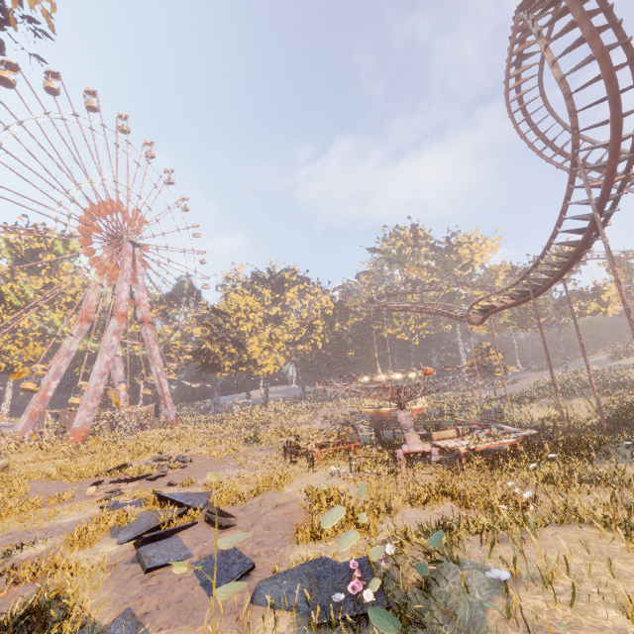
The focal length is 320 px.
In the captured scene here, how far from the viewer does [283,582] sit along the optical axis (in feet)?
18.9

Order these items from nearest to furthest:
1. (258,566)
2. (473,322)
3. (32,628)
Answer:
(32,628)
(258,566)
(473,322)

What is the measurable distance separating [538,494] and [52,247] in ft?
264

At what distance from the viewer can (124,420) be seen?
4019cm

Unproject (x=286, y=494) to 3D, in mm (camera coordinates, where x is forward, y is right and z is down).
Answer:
(10688, -1019, 5995)

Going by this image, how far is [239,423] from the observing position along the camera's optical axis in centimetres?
4356

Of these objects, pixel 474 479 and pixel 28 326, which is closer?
pixel 474 479

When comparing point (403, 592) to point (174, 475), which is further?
point (174, 475)

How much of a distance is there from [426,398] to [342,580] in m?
47.3

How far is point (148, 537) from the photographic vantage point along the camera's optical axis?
8305mm

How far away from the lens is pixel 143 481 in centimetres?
1569

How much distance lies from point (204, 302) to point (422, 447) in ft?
198

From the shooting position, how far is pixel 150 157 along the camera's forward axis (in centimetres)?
5578

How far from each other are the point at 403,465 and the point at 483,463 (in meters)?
3.14

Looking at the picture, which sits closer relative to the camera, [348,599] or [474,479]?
[348,599]

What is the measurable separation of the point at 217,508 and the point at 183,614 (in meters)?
4.85

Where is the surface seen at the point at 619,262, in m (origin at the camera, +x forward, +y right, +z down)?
(55.72, 53.19, -9.66)

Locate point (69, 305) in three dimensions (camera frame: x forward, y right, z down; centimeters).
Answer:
(5981, -4664, -215)

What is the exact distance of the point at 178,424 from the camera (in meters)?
45.5

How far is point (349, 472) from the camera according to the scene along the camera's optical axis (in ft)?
43.1

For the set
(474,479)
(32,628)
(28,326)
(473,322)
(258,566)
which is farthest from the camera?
(28,326)

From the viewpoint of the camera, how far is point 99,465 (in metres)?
20.7

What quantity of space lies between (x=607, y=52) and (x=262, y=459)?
23.0 m
